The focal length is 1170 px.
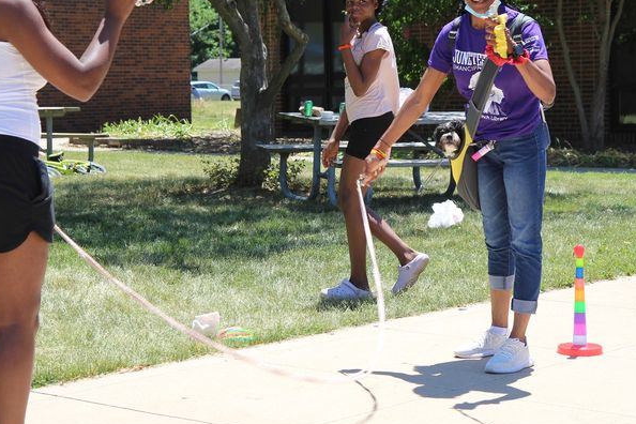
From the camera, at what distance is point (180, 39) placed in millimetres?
28152

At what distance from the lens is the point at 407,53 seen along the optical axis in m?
21.5

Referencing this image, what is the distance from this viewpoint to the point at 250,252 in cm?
967

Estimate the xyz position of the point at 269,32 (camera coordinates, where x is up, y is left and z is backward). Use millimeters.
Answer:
(3852, 1047, -24951)

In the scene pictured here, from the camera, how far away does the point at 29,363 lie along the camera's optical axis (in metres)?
3.95

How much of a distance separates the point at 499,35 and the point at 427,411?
165cm

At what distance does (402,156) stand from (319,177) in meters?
5.16

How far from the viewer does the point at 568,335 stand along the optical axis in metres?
6.59

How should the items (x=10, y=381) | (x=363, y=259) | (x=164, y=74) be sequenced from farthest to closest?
(x=164, y=74), (x=363, y=259), (x=10, y=381)

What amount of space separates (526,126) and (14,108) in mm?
2673

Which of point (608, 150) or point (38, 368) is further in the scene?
point (608, 150)

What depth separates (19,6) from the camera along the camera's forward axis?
3.78 meters

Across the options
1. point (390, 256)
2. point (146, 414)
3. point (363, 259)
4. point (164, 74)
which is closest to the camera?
point (146, 414)

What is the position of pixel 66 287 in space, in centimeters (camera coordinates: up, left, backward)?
(-53, 176, -823)

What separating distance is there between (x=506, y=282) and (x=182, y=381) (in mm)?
1696

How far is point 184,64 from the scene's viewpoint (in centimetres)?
2836

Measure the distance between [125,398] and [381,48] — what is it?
3.07 m

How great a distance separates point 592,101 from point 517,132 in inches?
594

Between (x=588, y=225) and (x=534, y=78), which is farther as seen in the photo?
(x=588, y=225)

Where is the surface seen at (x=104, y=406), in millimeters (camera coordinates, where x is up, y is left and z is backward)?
(-871, 958, -5277)

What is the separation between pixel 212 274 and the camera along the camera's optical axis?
8.66 meters

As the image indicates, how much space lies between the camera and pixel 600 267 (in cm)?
874

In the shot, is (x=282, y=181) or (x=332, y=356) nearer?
(x=332, y=356)
